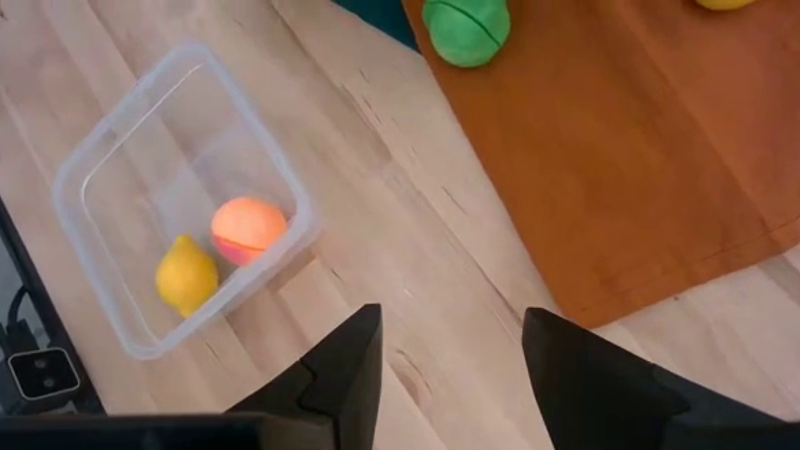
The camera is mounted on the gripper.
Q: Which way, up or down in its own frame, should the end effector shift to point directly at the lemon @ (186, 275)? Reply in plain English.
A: In the end effector's frame, pointing straight at the lemon @ (186, 275) requires the gripper to move down.
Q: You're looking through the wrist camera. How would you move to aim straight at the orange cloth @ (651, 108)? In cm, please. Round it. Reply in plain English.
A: Shift it 14 centimeters to the right and 4 centimeters up.
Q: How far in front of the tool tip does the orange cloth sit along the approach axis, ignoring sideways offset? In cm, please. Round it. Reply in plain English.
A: Roughly 19 centimeters ahead of the tips.
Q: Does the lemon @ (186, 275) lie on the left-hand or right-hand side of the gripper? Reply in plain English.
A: Left for the lemon @ (186, 275).
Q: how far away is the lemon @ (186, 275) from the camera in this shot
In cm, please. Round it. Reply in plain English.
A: Roughly 32 centimeters.
